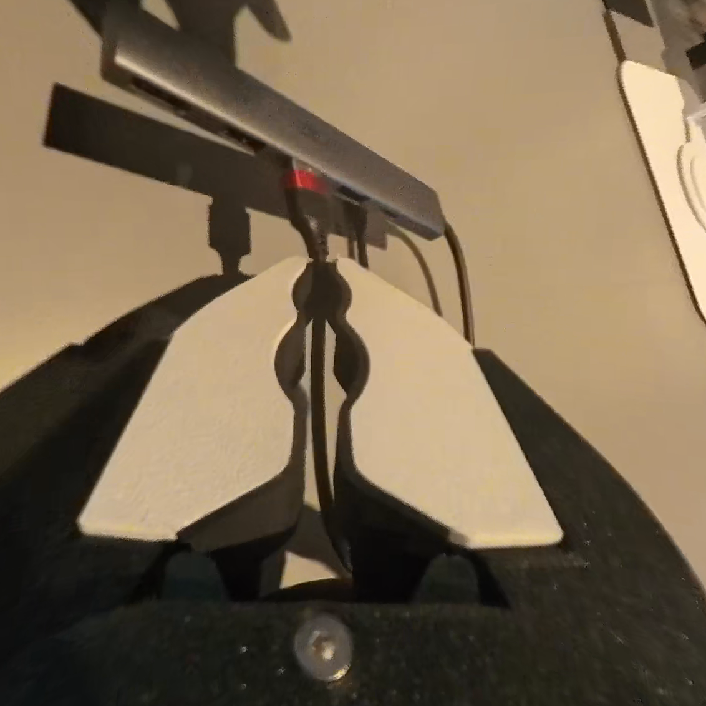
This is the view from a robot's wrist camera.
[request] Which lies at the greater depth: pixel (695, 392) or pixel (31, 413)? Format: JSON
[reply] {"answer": "pixel (695, 392)"}
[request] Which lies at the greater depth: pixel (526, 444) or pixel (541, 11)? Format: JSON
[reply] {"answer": "pixel (541, 11)"}
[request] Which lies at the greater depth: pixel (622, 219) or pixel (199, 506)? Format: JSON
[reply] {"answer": "pixel (622, 219)"}
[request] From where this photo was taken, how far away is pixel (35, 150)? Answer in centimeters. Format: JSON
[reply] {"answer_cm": 13.1}
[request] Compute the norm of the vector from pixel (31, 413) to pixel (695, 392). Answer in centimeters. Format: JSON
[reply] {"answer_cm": 38.7}
